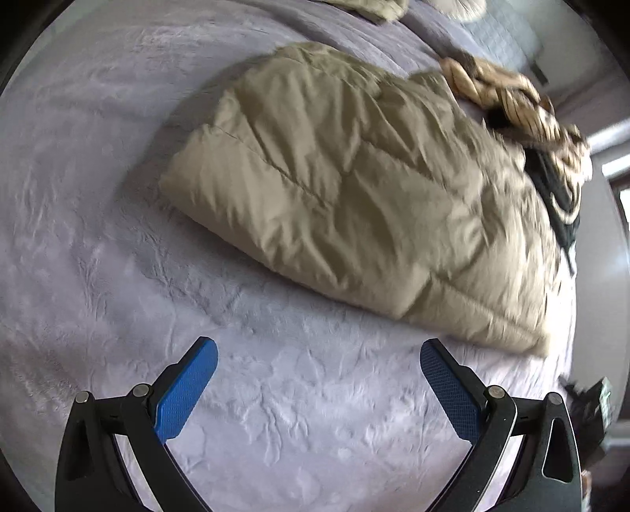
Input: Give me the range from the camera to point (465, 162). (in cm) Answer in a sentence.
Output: Point (465, 162) has a depth from the camera of 17.0 centimeters.
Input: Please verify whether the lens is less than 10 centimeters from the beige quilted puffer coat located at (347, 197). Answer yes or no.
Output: No
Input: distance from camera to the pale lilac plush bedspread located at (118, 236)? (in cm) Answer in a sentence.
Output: Relative to the camera, the pale lilac plush bedspread located at (118, 236) sits at a depth of 13.2 centimeters.
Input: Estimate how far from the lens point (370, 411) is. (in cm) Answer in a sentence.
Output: From the viewpoint of this photo, point (370, 411) is 18.1 centimeters away.
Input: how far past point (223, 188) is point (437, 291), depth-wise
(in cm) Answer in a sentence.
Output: Point (437, 291) sits deeper in the scene than point (223, 188), by 3.9 centimeters.
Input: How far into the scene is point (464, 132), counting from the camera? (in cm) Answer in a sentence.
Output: The range from the camera to point (464, 132) is 18.0 centimeters.
